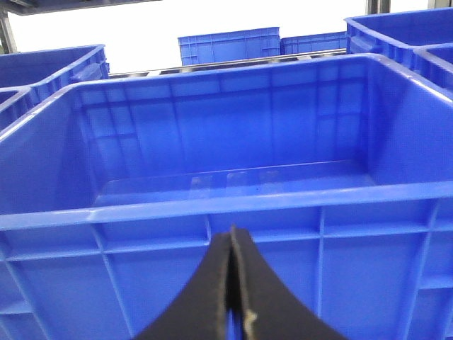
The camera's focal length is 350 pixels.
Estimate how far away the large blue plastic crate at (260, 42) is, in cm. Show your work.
Real size ≈ 39.9 cm
Edges: (180, 51), (279, 40)
Size in the image = √((279 - 180)² + (51 - 40)²) = 100 px
Depth = focal length × real size / size in the image = 350 × 39.9 / 100 = 139.7 cm
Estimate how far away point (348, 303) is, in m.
0.239
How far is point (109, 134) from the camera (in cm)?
51.1
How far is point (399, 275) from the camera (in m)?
0.226
